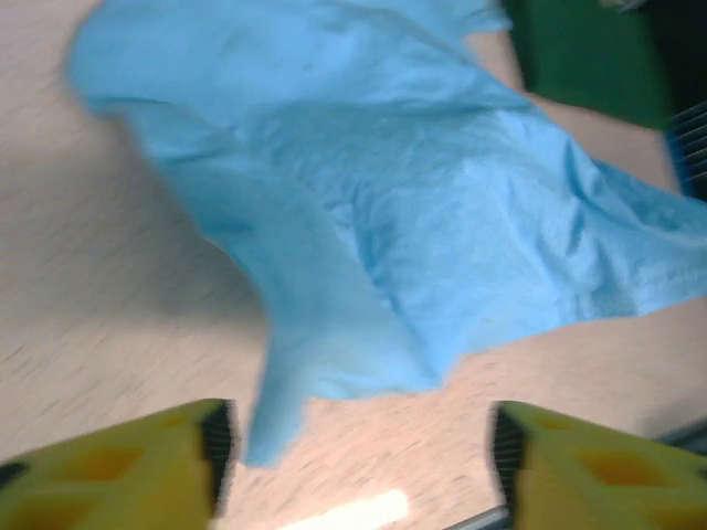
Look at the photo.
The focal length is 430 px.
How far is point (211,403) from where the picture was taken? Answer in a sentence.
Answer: It's roughly 0.086 metres from the lens.
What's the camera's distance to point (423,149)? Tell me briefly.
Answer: Estimated at 0.300 metres.
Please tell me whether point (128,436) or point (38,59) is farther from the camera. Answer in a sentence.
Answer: Point (38,59) is the farther one.
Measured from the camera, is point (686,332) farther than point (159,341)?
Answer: yep
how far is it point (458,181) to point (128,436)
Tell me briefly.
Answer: Estimated: 0.257 metres.
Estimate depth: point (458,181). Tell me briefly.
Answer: Maybe 0.289 metres.
